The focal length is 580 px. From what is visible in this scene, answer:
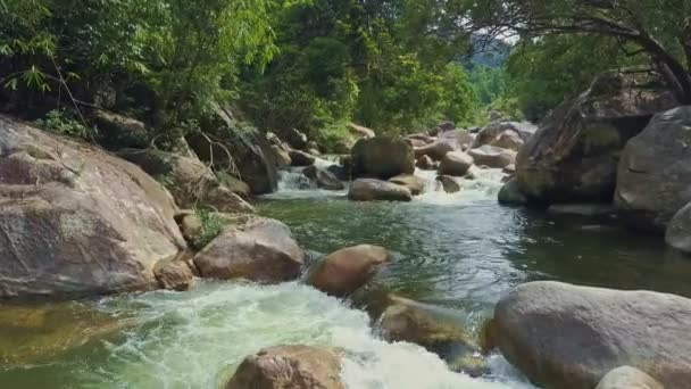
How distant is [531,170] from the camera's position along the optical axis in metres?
12.8

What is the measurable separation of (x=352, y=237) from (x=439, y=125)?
3287cm

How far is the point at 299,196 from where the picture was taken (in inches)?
590

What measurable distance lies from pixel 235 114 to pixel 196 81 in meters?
6.23

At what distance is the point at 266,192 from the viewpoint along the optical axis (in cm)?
1525

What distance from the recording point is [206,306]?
6215mm

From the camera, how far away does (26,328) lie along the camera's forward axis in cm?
538

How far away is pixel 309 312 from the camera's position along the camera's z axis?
621cm

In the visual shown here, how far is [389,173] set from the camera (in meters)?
17.7

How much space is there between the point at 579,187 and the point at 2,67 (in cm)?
1086

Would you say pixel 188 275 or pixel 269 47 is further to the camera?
pixel 269 47

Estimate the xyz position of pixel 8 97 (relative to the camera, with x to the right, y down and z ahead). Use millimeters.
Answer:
(-5686, -1640, 9766)

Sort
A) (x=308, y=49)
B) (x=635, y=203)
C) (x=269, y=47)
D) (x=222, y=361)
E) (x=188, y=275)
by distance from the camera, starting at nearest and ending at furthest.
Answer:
1. (x=222, y=361)
2. (x=188, y=275)
3. (x=635, y=203)
4. (x=269, y=47)
5. (x=308, y=49)

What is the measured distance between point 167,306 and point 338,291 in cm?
193

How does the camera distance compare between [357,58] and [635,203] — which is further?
[357,58]

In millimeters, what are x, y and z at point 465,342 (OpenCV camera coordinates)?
(1072, 1325, 5172)

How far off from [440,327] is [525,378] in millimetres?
993

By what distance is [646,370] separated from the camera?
4.21m

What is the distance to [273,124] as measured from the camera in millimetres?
20703

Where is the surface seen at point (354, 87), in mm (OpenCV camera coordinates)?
(274, -3451, 18594)

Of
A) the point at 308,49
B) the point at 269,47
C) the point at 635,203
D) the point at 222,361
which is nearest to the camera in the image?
the point at 222,361

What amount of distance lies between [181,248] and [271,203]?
227 inches
